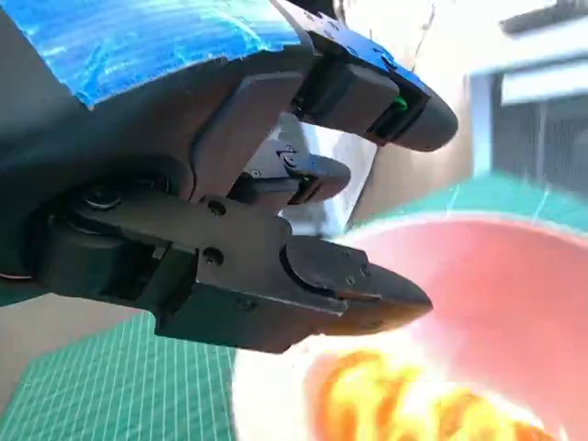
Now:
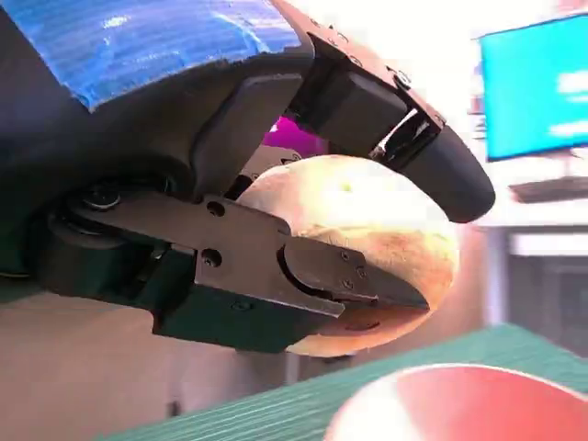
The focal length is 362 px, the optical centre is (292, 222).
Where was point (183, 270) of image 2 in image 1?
on the gripper
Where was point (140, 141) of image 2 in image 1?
on the gripper
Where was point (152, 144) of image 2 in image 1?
on the gripper
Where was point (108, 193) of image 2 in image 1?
on the gripper
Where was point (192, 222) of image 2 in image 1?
on the gripper
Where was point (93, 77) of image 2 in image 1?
moved
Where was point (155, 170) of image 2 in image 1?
on the gripper
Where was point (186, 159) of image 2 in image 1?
on the gripper
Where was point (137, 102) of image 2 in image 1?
on the gripper
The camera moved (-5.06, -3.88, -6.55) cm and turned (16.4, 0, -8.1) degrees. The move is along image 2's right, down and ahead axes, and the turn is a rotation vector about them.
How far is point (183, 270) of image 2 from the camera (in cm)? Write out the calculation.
Same point in image 1: it moves with the camera, so can't triangulate
Depth by eye ≈ 6.8 cm
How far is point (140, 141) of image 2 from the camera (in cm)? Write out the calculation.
Same point in image 1: it moves with the camera, so can't triangulate
Depth by eye ≈ 5.9 cm
